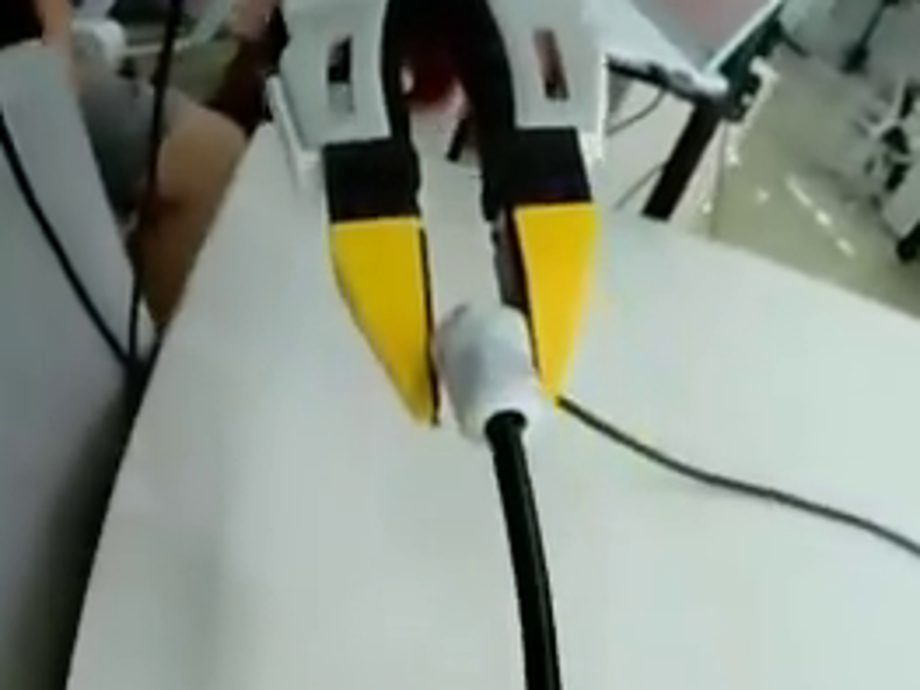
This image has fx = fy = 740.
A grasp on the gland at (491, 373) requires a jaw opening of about 0.020 metres.
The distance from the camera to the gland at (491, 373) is 0.155 metres.
